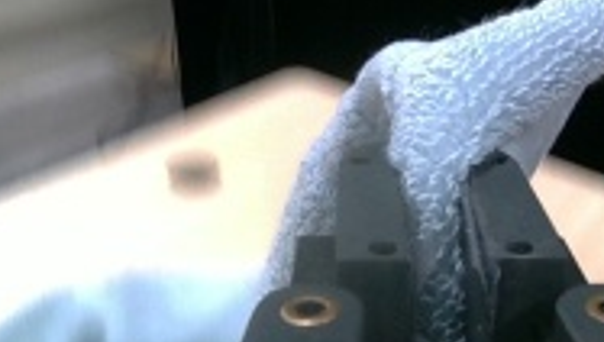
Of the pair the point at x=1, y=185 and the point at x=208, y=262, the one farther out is the point at x=1, y=185.
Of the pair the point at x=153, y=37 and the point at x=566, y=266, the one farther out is the point at x=153, y=37.
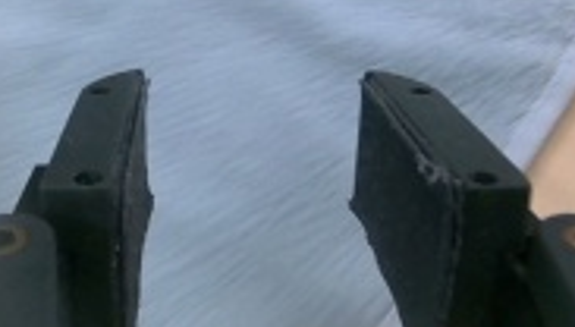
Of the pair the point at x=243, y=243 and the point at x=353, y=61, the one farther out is the point at x=353, y=61.
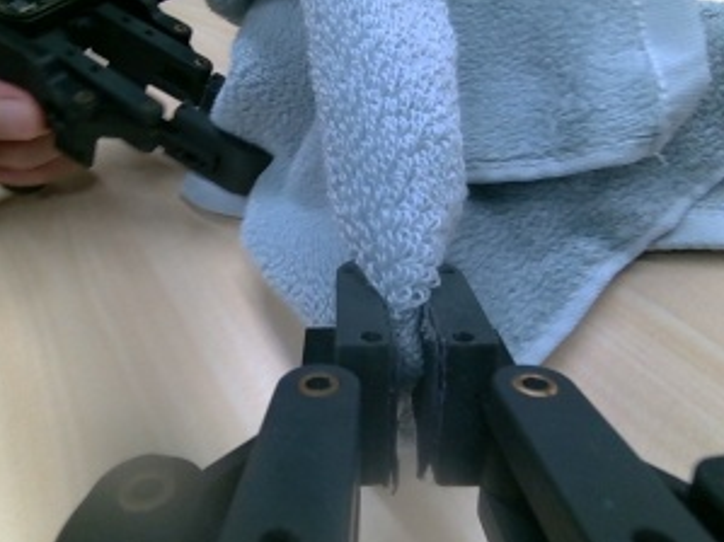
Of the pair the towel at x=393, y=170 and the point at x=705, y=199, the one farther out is the point at x=705, y=199.
